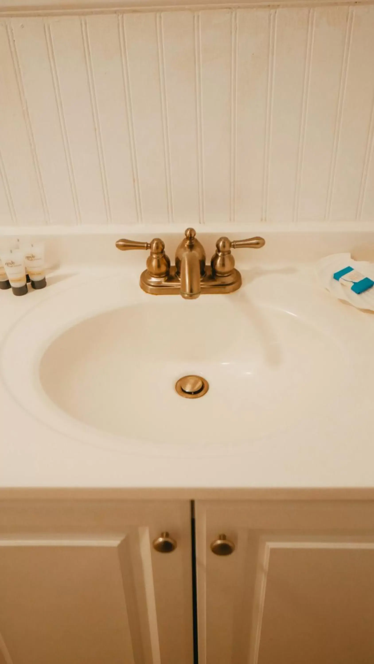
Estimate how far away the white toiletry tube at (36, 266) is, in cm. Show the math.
Edge pixels: (33, 242), (36, 289)
Real size ≈ 8.6 cm
Size in the image = √((36 - 33)² + (289 - 242)²) = 47 px
Focal length ≈ 460 px
Depth = focal length · real size / size in the image = 460 · 8.6 / 47 = 84.2 cm
